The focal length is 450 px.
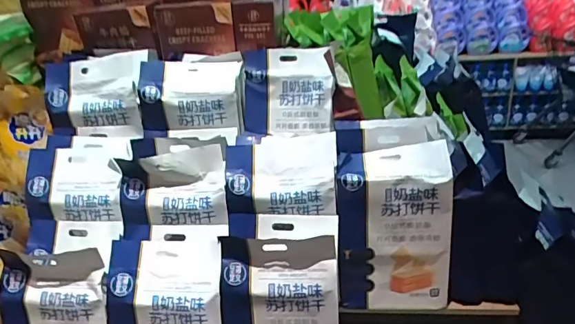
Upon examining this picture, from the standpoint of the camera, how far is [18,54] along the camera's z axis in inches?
49.20

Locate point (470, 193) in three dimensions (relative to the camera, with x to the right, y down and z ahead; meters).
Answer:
(0.352, 0.060, 0.868)

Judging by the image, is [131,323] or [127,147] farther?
[127,147]

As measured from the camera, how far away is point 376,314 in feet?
3.09

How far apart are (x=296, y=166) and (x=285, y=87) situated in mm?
312

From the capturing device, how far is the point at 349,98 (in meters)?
1.05

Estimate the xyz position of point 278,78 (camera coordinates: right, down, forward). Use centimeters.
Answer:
(-2.2, -21.2, 115.2)

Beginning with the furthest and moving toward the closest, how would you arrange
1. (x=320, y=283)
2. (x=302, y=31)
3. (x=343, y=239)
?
(x=302, y=31) > (x=343, y=239) > (x=320, y=283)

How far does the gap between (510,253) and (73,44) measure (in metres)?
1.27

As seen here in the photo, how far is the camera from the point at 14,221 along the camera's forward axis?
0.96 metres

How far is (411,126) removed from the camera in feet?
3.13

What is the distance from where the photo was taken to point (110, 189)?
3.008 feet

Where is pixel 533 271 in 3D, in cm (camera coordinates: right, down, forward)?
(50.0, 22.2, 91.5)

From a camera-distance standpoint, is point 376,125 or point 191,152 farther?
point 376,125

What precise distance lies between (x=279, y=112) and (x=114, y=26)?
495mm

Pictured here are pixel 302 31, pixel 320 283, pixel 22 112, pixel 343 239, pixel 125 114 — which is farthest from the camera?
pixel 302 31

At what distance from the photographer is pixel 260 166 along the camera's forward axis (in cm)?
89.7

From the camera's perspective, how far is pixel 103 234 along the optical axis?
925 millimetres

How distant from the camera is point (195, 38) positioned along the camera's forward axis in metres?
1.23

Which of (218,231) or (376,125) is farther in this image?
(376,125)

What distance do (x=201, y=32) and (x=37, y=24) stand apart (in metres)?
0.49

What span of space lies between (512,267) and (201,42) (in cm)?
95.1

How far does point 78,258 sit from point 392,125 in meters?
0.67
